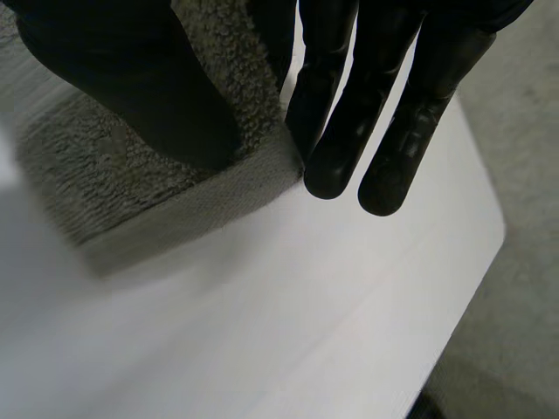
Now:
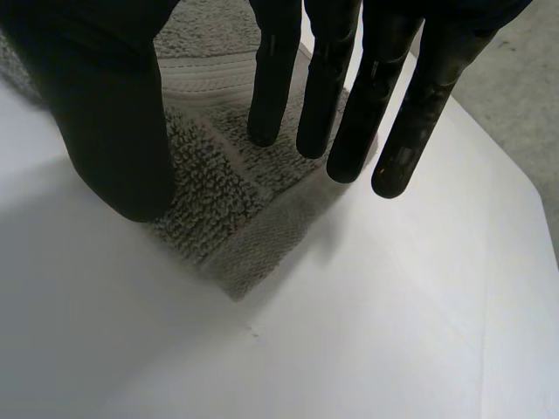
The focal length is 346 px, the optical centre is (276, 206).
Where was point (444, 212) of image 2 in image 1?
[369, 228]
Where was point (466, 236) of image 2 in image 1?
[380, 252]
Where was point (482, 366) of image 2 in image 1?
[330, 335]
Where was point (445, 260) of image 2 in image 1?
[344, 263]
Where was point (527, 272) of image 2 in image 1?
[426, 293]
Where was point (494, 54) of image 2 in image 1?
[518, 99]
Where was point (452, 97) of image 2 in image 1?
[466, 124]
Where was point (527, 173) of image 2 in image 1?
[505, 215]
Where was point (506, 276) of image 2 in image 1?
[399, 289]
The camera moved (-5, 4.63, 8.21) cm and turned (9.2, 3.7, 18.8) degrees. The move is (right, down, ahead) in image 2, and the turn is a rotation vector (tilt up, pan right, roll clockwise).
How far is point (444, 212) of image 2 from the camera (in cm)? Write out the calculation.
Match in image 1: (369, 228)
Lens distortion: small
Corrected for the turn = (369, 228) rotated by (-9.2, -3.7, -18.8) degrees = (358, 255)
Shift in x = 358 − 444 = -86 px
Pixels from centre = 358 − 276 = 82 px
Depth = (focal length × move right − pixels from centre × move ahead) ÷ shift = (346 × (-5) − 82 × 8.21) ÷ (-86) = (-1730 − 673.22) ÷ (-86) = -2403.22 ÷ (-86) = 27.9 cm
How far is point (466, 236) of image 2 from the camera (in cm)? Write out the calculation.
Match in image 1: (380, 252)
Lens distortion: small
Corrected for the turn = (380, 252) rotated by (-9.2, -3.7, -18.8) degrees = (377, 275)
Shift in x = 377 − 466 = -89 px
Pixels from centre = 377 − 276 = 101 px
Depth = (focal length × move right − pixels from centre × move ahead) ÷ shift = (346 × (-5) − 101 × 8.21) ÷ (-89) = (-1730 − 829.21) ÷ (-89) = -2559.21 ÷ (-89) = 28.8 cm
